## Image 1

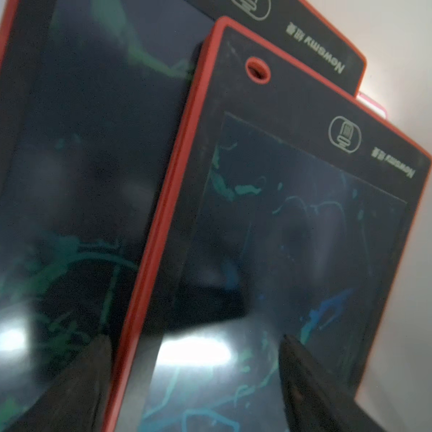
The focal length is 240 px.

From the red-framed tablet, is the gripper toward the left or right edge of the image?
Left.

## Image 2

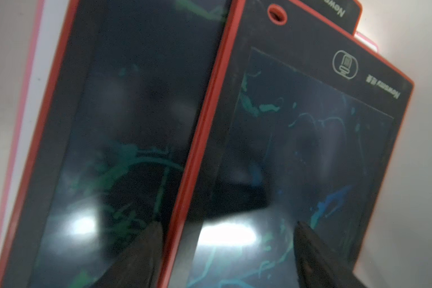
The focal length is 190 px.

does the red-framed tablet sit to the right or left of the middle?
Right.

